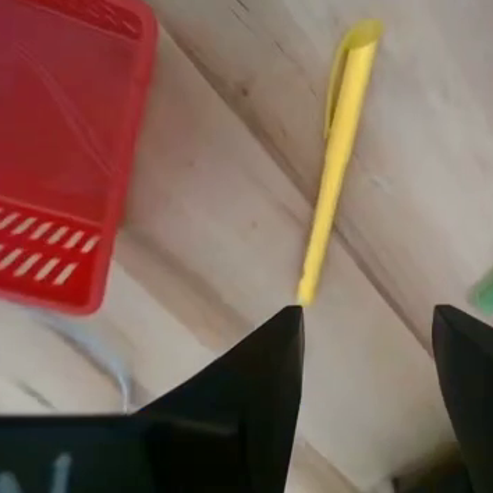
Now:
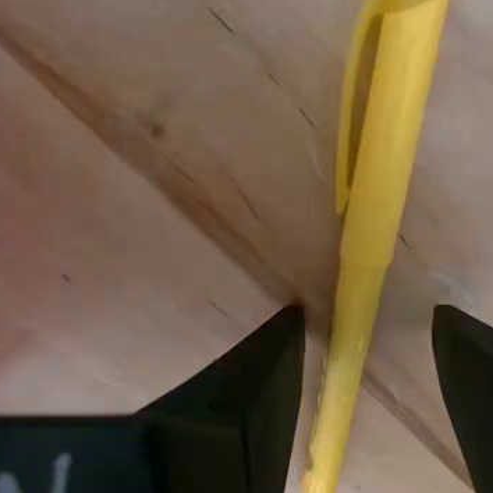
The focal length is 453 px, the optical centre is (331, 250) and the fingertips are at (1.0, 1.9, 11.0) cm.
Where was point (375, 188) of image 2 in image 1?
[343, 126]
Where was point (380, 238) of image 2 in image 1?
[345, 151]
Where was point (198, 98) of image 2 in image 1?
[265, 79]
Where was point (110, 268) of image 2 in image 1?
[215, 160]
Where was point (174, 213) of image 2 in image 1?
[249, 135]
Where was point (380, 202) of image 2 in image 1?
[345, 133]
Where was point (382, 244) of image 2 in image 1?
[345, 154]
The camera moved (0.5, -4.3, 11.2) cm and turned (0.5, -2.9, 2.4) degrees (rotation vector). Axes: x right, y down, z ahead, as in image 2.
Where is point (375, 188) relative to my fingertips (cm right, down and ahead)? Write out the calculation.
Match in image 1: (343, 126)
Lens distortion: small
Without the rotation = (343, 126) rotated by (-0.5, 2.9, -2.4) degrees = (361, 129)
Disparity in y = 129 - 188 = -59 px
Pixels from centre = 129 - 250 = -121 px
Depth = (focal length · move down - pixels from centre · move ahead) / disparity = (453 · (-4.3) - (-121) · 11.2) / (-59) = (-1947.9 - (-1355.2)) / (-59) = -592.7 / (-59) = 10.0 cm
Right of the camera = (x - centre x) · depth / focal length = (375 - 331) · 10.0 / 453 = 1.0 cm
Down from the camera = (y - centre y) · depth / focal length = (188 - 250) · 10.0 / 453 = -1.4 cm
Offset = (right, down, depth) - fingertips = (1.0, -1.4, 10.0) - (1.0, 1.9, 11.0) = (0.0, -3.3, -1.0) cm
Is that point where the fingertips would close? no
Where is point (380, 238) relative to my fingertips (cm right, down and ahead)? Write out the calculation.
Match in image 1: (345, 151)
Lens distortion: small
Without the rotation = (345, 151) rotated by (-0.5, 2.9, -2.4) degrees = (364, 154)
Disparity in y = 154 - 238 = -84 px
Pixels from centre = 154 - 250 = -96 px
Depth = (focal length · move down - pixels from centre · move ahead) / disparity = (453 · (-4.3) - (-96) · 11.2) / (-84) = (-1947.9 - (-1075.2)) / (-84) = -872.7 / (-84) = 10.4 cm
Right of the camera = (x - centre x) · depth / focal length = (380 - 331) · 10.4 / 453 = 1.1 cm
Down from the camera = (y - centre y) · depth / focal length = (238 - 250) · 10.4 / 453 = -0.3 cm
Offset = (right, down, depth) - fingertips = (1.1, -0.3, 10.4) - (1.0, 1.9, 11.0) = (0.1, -2.2, -0.6) cm
Is that point where the fingertips would close? no
